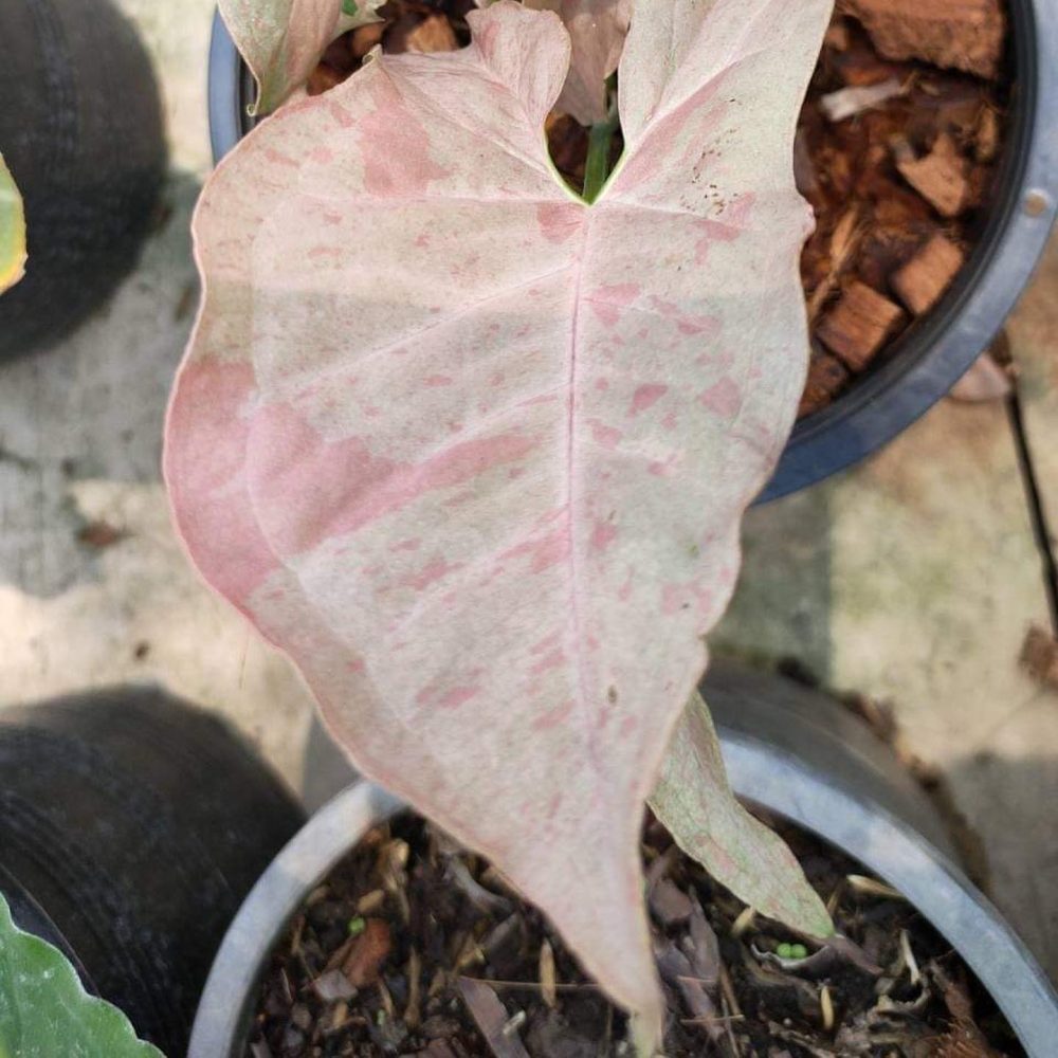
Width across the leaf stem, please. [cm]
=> 0.5 cm
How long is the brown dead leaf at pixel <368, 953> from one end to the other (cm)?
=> 2.0 cm
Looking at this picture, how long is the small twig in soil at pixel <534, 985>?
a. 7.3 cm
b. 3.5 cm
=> b. 3.5 cm
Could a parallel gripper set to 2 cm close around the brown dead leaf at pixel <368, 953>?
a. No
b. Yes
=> b. Yes
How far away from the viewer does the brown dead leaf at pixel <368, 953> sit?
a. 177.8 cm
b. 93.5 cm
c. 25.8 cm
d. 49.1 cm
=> d. 49.1 cm
